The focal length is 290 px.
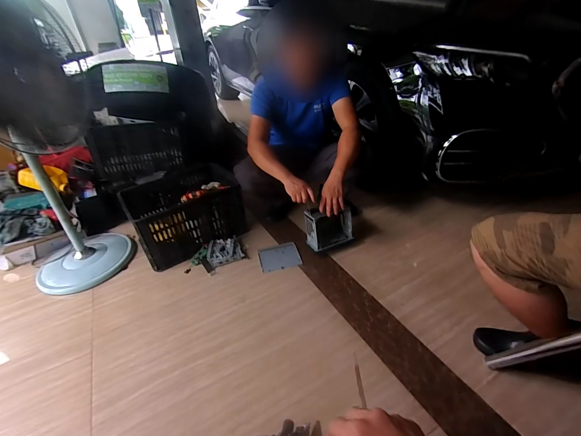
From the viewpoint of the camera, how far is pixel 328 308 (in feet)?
3.550

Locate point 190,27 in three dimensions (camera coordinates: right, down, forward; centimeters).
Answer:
(-72.1, -137.3, 211.9)

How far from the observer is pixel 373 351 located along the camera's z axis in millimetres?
926

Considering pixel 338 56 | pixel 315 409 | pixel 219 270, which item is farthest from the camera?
pixel 338 56

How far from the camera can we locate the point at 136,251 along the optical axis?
5.151 feet

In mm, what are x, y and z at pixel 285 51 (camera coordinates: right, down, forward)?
(-20, -725, 1278)

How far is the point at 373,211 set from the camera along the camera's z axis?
1.688 meters

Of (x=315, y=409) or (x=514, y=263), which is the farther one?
(x=315, y=409)

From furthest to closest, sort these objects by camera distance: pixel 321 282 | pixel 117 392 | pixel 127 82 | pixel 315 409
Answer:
pixel 127 82
pixel 321 282
pixel 117 392
pixel 315 409

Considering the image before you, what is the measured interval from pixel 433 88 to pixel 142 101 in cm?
157.4

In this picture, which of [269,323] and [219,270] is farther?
[219,270]

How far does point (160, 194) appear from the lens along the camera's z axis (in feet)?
5.765

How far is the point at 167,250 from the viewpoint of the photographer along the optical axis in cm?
136.6

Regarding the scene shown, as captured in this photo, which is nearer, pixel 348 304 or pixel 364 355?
pixel 364 355

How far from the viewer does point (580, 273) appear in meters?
0.574

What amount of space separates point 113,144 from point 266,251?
1171mm

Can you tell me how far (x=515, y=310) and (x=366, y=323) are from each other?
0.446 meters

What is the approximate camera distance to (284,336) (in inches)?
40.14

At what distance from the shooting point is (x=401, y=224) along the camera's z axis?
5.320ft

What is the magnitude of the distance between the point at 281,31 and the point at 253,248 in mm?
979

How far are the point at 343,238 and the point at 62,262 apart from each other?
1417 mm

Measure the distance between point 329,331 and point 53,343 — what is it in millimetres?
1048

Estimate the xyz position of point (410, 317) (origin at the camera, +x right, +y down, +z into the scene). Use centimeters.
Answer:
(43.1, 35.7, 105.2)
